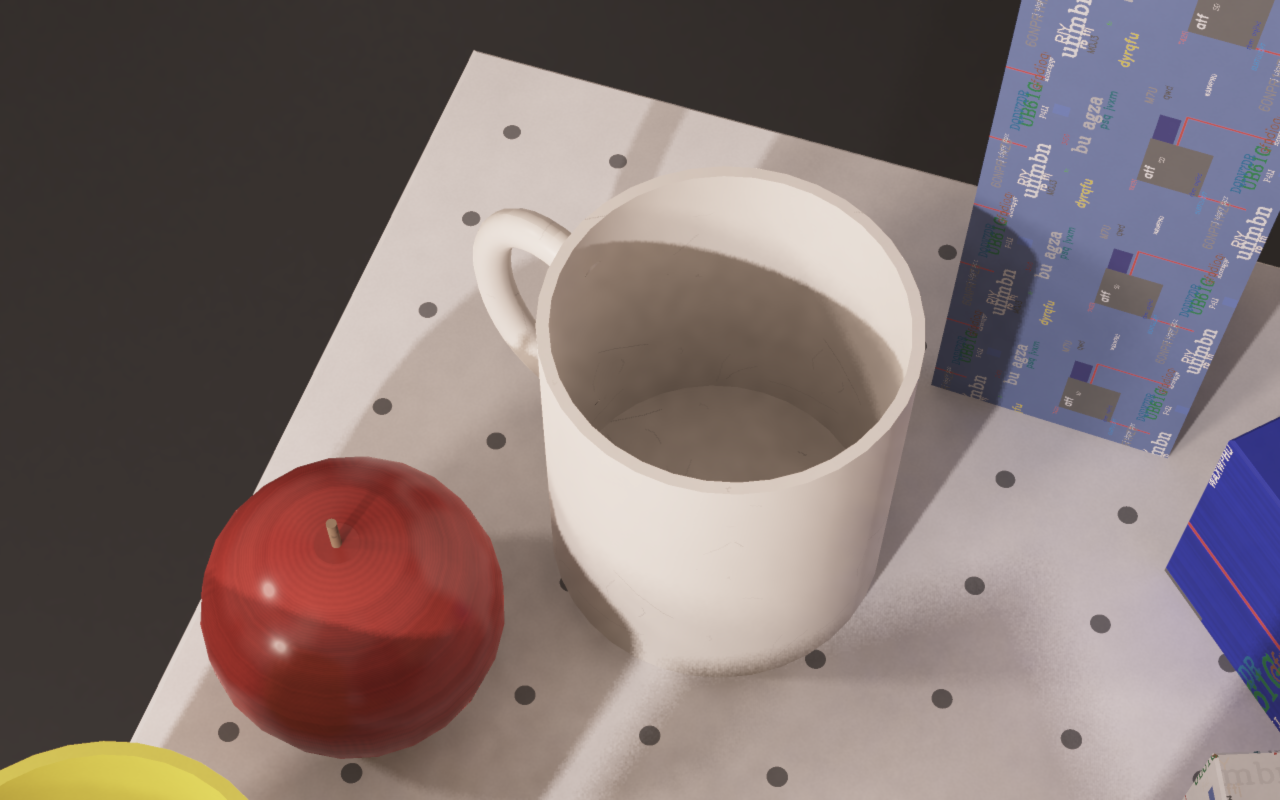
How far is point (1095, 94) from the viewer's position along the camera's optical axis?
46.5 centimetres

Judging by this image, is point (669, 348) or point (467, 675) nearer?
point (467, 675)

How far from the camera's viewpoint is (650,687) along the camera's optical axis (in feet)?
1.778

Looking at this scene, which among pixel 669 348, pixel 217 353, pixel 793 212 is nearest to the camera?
pixel 793 212

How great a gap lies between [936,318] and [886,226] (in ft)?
0.115

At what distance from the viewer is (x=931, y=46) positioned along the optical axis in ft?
4.740

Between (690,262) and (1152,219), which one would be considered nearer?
(1152,219)

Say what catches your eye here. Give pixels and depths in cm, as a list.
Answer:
- mug (719, 386): 58.4 cm

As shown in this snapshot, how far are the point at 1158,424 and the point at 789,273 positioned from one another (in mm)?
116

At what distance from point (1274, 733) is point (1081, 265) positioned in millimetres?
133

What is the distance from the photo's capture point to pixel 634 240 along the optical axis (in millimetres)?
512

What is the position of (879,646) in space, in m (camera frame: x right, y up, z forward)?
(0.063, -0.065, 0.548)

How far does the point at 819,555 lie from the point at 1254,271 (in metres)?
0.195

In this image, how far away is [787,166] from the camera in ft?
2.062

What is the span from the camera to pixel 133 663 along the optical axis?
1.207 meters

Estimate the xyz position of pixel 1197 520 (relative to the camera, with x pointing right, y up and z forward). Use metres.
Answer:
(0.143, -0.031, 0.529)

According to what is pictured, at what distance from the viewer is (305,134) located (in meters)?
1.405

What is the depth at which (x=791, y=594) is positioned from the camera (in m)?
0.506
